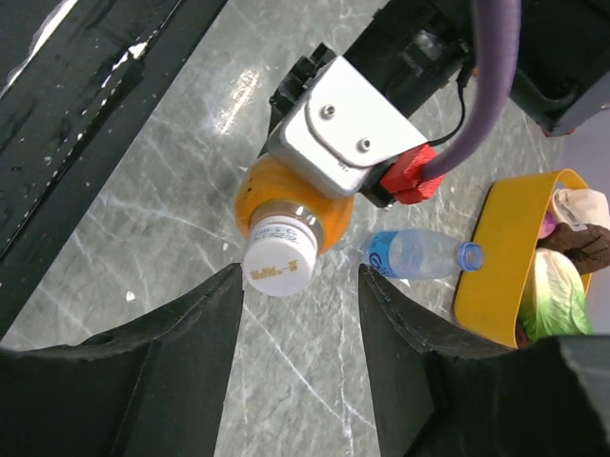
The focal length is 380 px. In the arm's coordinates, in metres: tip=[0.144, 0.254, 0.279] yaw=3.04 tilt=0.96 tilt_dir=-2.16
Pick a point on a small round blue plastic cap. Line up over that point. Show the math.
Small round blue plastic cap: at (471, 256)
Spot straight below the gripper: (291, 270)
Error right in the image ≈ 0.287 m
Error up in the image ≈ -0.031 m (as if seen from straight overhead; perspective puts the point's pixel above the landing spot)
Image right, in the arm's axes = (cos(yaw), sin(yaw)) = (cos(3.04), sin(3.04)) = (-0.995, 0.101)
Image up, in the arm's axes = (-sin(yaw), cos(yaw)) = (-0.101, -0.995)
Move = error right × image right + error up × image up = 0.287 × (-0.995, 0.101) + (-0.031) × (-0.101, -0.995) = (-0.282, 0.060) m
Goal = tip + move = (0.144, 0.254) + (-0.282, 0.060) = (-0.138, 0.314) m
Length of the move = √((-0.282)² + 0.060²) = 0.288 m
Lined up before the move (within 0.02 m)? 0.288 ≥ 0.02, so no
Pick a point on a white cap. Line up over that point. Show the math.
White cap: at (280, 256)
Spot straight below the gripper: (291, 270)
Error right in the image ≈ -0.005 m
Error up in the image ≈ 0.007 m
Image right, in the arm's axes = (cos(yaw), sin(yaw)) = (cos(3.04), sin(3.04)) = (-0.995, 0.101)
Image up, in the arm's axes = (-sin(yaw), cos(yaw)) = (-0.101, -0.995)
Move = error right × image right + error up × image up = -0.005 × (-0.995, 0.101) + 0.007 × (-0.101, -0.995) = (0.004, -0.007) m
Goal = tip + move = (0.144, 0.254) + (0.004, -0.007) = (0.148, 0.247) m
Length of the move = √(0.004² + (-0.007)²) = 0.008 m
Lined up before the move (within 0.02 m)? 0.008 < 0.02, so yes
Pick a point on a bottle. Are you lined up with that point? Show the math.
Bottle: at (410, 252)
Spot straight below the gripper: (291, 270)
Error right in the image ≈ 0.265 m
Error up in the image ≈ -0.032 m (as if seen from straight overhead; perspective puts the point's pixel above the landing spot)
Image right, in the arm's axes = (cos(yaw), sin(yaw)) = (cos(3.04), sin(3.04)) = (-0.995, 0.101)
Image up, in the arm's axes = (-sin(yaw), cos(yaw)) = (-0.101, -0.995)
Move = error right × image right + error up × image up = 0.265 × (-0.995, 0.101) + (-0.032) × (-0.101, -0.995) = (-0.260, 0.059) m
Goal = tip + move = (0.144, 0.254) + (-0.260, 0.059) = (-0.116, 0.313) m
Length of the move = √((-0.260)² + 0.059²) = 0.267 m
Lined up (within 0.02 m)? 0.267 ≥ 0.02, so no
